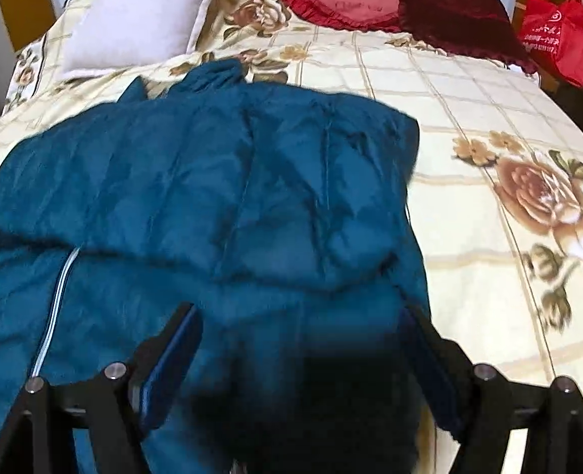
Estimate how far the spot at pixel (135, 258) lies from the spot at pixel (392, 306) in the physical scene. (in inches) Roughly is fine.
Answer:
about 7 inches
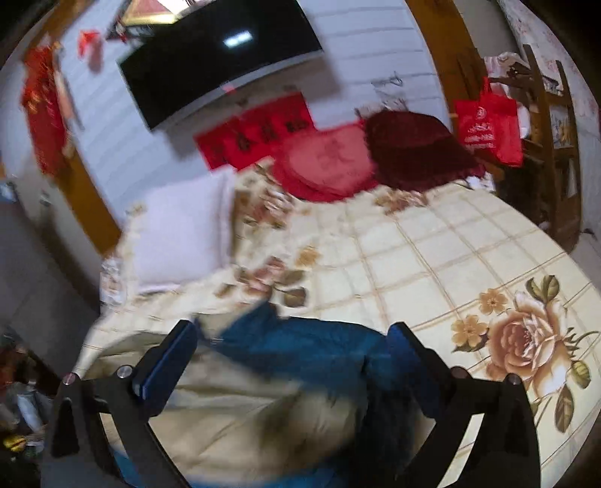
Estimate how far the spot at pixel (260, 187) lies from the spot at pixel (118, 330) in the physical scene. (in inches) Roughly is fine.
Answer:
about 29 inches
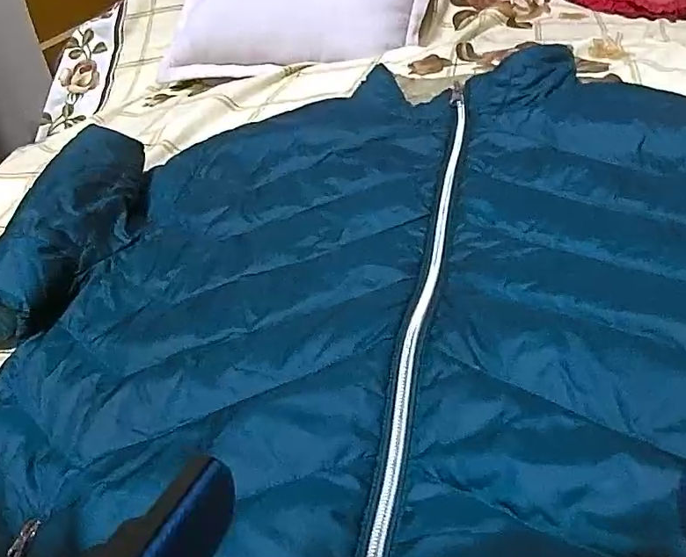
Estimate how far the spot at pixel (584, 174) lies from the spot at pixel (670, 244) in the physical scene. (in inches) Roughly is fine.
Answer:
about 3 inches
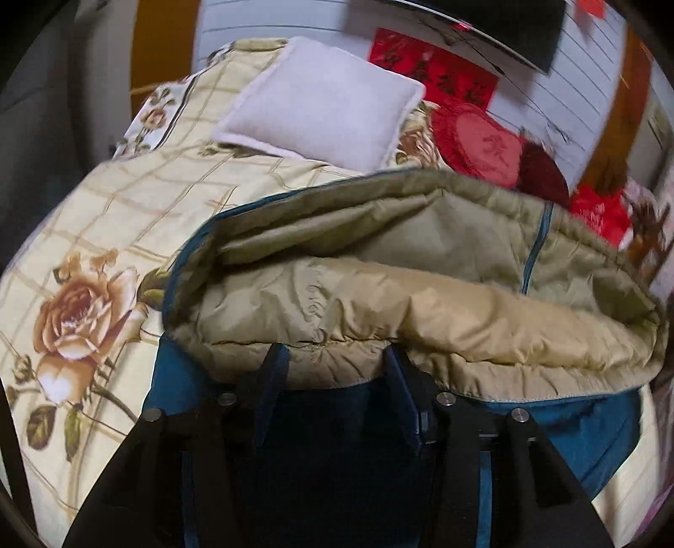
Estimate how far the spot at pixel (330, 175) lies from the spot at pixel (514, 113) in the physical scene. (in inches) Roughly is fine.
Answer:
about 35 inches
